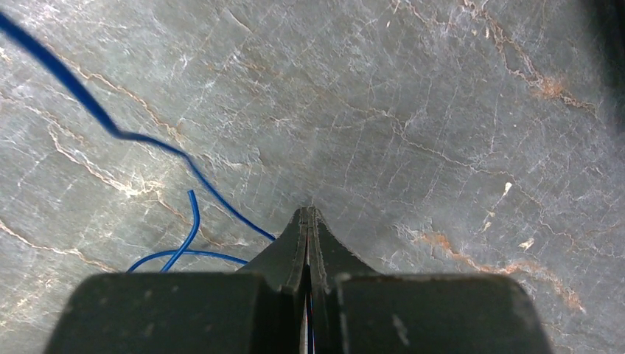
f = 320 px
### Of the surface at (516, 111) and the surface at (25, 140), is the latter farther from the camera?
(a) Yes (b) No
b

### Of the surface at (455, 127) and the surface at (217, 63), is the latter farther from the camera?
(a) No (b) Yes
a

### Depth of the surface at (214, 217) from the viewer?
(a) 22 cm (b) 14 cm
b

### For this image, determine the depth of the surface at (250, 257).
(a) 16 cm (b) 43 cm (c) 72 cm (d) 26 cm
a

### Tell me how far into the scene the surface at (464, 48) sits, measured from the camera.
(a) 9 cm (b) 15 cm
b

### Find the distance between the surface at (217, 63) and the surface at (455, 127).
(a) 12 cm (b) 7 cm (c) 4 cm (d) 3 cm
a

